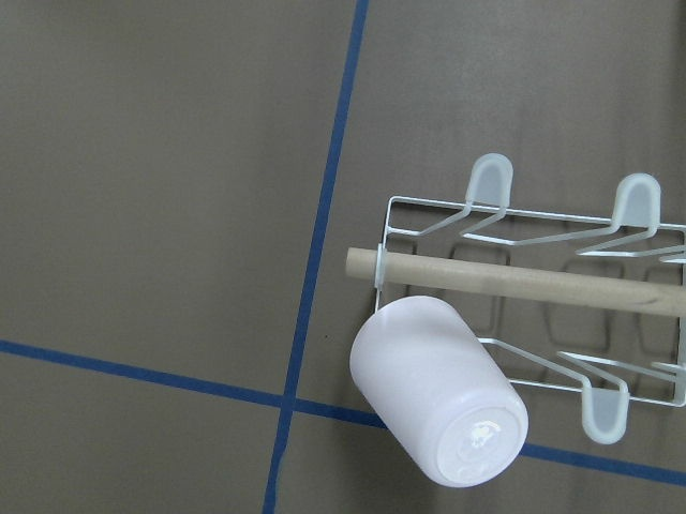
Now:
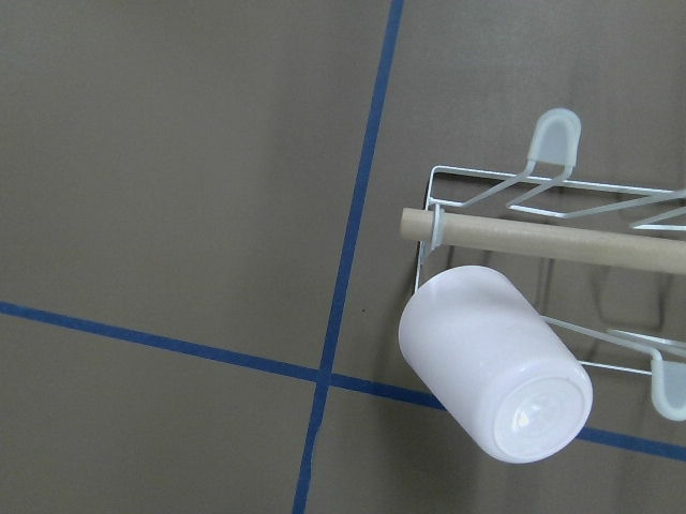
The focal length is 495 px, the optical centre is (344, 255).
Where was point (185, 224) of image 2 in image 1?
[151, 253]
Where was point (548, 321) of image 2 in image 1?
[499, 346]
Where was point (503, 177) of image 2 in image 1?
[457, 206]
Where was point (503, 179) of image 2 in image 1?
[457, 208]
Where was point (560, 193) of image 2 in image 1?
[511, 221]
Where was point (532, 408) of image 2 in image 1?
[472, 436]
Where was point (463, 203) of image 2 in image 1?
[420, 232]
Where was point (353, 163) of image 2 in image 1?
[314, 193]
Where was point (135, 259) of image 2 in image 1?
[101, 289]
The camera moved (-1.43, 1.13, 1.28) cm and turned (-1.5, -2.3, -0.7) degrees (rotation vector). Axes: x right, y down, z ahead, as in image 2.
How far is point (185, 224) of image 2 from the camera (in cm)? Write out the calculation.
Match in image 1: (151, 253)
Lens distortion: small
Corrected for the turn = (151, 253) rotated by (1.5, 2.3, 0.7) degrees = (174, 238)
Disparity in y = 238 - 224 = 14 px
Pixels from centre = 238 - 255 = -17 px
Depth = (focal length · move down - pixels from centre · move ahead) / disparity = (495 · 1.13 - (-17) · 1.28) / 14 = (559.35 - (-21.76)) / 14 = 581.11 / 14 = 41.5 cm
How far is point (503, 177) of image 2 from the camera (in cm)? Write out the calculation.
Match in image 1: (457, 206)
Lens distortion: small
Corrected for the turn = (457, 206) rotated by (1.5, 2.3, 0.7) degrees = (479, 194)
Disparity in x = 479 - 503 = -24 px
Pixels from centre = 479 - 344 = 135 px
Depth = (focal length · move right - pixels from centre · move ahead) / disparity = (495 · (-1.43) - 135 · 1.28) / (-24) = (-707.85 - 172.8) / (-24) = -880.65 / (-24) = 36.7 cm
